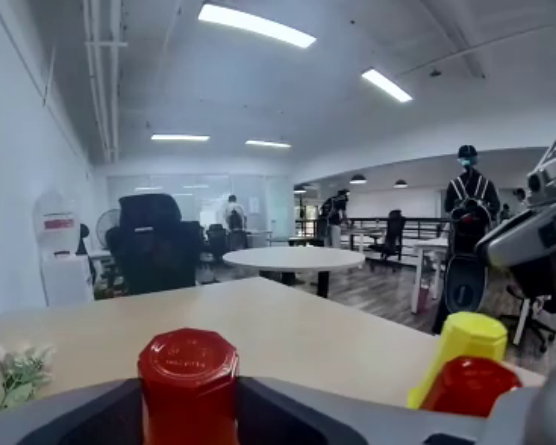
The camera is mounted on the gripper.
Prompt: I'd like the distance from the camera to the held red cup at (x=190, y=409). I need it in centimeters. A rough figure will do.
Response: 8 centimeters.

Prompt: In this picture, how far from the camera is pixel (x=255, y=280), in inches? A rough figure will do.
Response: 35 inches.

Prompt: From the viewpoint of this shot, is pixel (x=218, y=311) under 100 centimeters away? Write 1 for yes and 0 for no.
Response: 1

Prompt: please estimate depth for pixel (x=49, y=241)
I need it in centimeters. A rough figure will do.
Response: 95 centimeters.

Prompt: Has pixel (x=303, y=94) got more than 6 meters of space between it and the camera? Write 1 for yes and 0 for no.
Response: 0

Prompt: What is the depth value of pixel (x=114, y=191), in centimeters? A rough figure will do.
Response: 424 centimeters.

